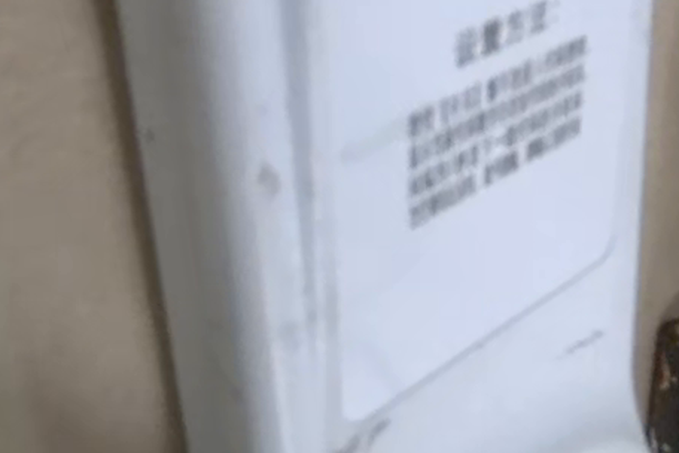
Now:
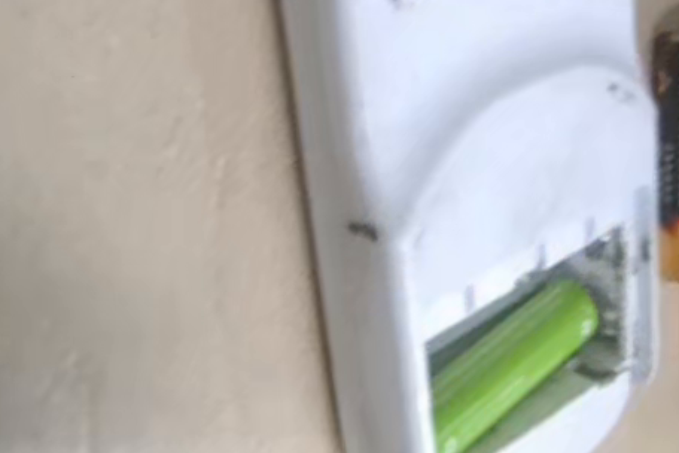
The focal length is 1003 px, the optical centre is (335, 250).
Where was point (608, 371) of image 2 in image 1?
out of view
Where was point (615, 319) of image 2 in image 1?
out of view
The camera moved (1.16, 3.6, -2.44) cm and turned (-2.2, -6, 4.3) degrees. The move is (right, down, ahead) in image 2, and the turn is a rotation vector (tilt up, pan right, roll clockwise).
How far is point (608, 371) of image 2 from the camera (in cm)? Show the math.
In image 1: out of view, so can't triangulate
Depth: about 16.2 cm
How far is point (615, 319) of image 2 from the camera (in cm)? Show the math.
In image 1: out of view, so can't triangulate
Depth: about 16.0 cm
